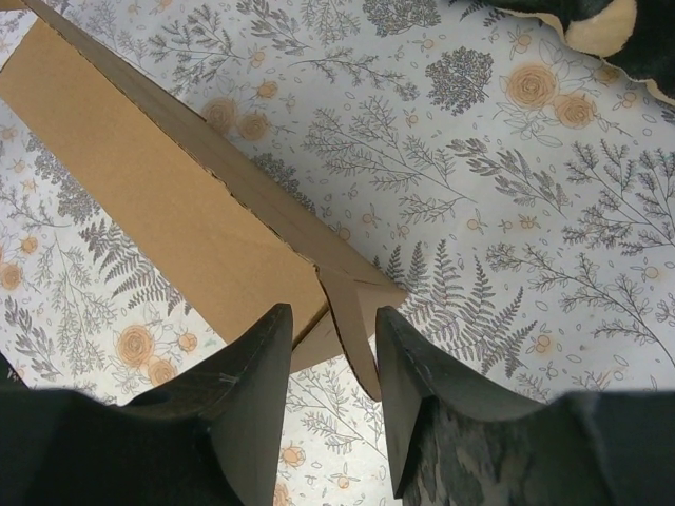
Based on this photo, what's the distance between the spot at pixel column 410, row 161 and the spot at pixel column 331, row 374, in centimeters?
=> roughly 19.5 centimeters
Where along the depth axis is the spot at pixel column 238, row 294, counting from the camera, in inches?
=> Approximately 8.5 inches.
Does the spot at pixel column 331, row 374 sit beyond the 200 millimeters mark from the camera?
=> yep
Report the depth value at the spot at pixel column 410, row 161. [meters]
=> I'd estimate 0.398 meters.
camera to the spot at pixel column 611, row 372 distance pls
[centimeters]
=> The camera is 33.6 centimeters from the spot at pixel column 611, row 372.
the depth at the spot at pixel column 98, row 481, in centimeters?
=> The depth is 3.7 centimeters.
